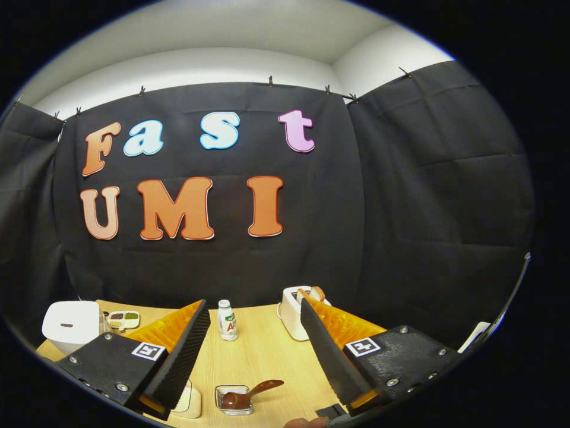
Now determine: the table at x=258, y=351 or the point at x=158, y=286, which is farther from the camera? point at x=158, y=286
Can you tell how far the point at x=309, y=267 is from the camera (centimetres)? 94.5
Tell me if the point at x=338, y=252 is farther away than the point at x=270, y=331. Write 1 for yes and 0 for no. 1
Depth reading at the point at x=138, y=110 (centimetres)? 62.0
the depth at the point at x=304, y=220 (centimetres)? 91.5
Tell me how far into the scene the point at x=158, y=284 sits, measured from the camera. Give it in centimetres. 72.5
